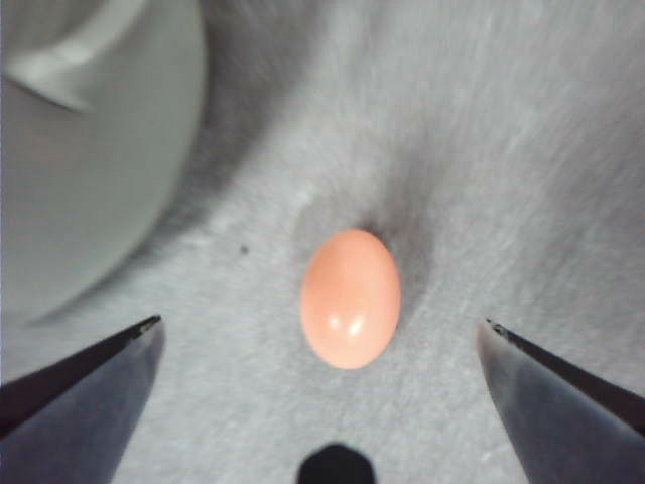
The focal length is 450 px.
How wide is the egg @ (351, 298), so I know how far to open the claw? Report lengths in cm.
4.2 cm
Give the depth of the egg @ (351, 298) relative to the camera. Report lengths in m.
0.182 m
